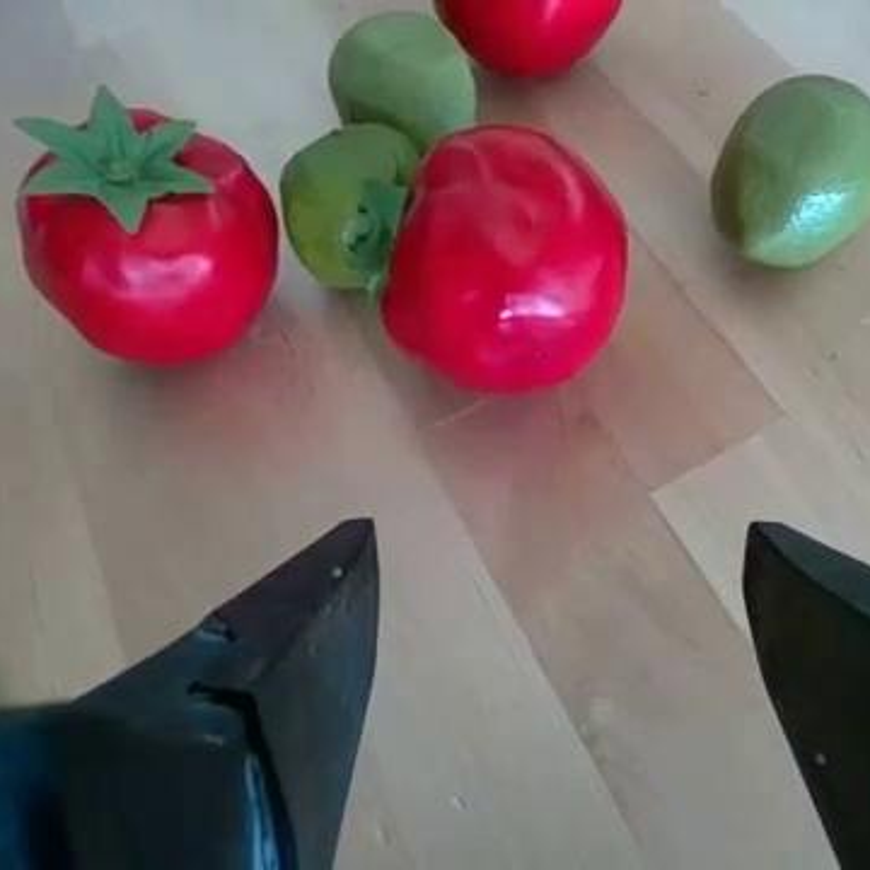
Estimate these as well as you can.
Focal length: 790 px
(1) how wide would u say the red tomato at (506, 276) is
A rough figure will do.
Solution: I'd put it at 6 cm.
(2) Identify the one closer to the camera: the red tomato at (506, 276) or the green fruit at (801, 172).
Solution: The red tomato is nearer.
